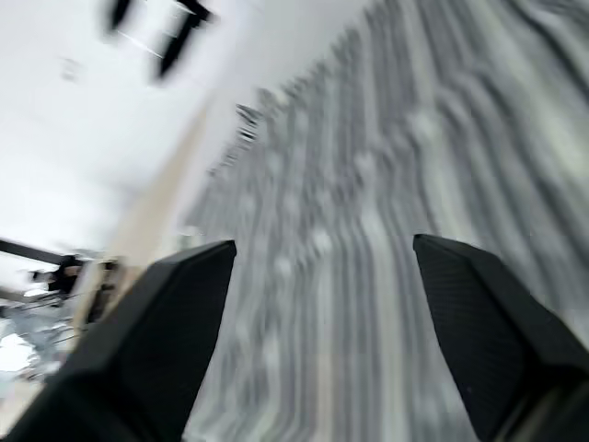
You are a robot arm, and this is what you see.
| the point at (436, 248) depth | 8 cm |
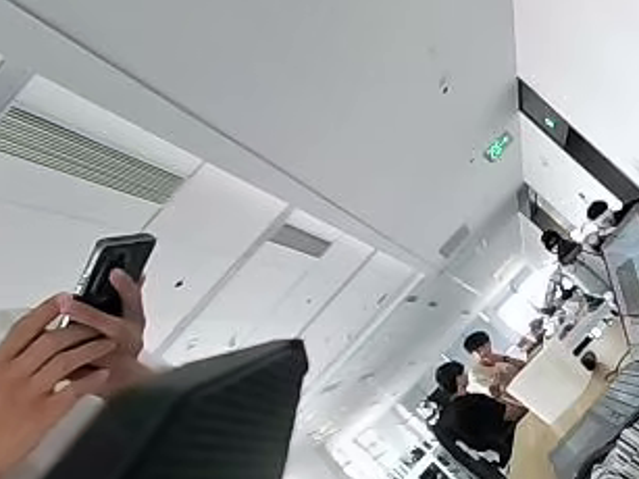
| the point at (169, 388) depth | 8 cm |
